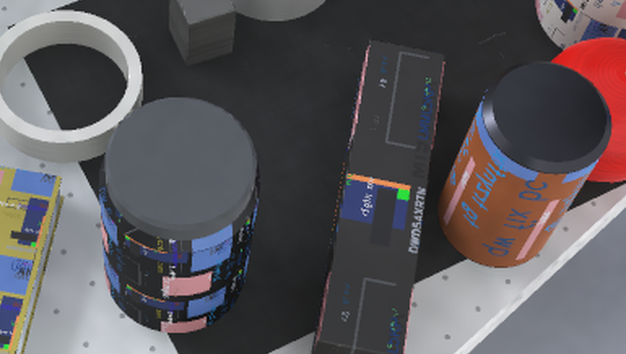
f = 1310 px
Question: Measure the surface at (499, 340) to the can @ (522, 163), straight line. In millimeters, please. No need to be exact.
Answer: 1137 mm

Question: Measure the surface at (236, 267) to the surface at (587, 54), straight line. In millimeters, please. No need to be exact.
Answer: 238 mm

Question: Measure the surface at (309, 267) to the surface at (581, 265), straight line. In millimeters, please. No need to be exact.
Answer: 1145 mm

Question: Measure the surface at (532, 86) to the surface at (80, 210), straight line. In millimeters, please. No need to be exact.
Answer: 263 mm

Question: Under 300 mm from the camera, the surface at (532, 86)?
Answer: No

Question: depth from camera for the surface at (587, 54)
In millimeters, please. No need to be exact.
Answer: 745 mm

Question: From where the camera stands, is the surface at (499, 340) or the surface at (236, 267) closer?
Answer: The surface at (236, 267)

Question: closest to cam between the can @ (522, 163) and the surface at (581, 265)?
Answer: The can @ (522, 163)

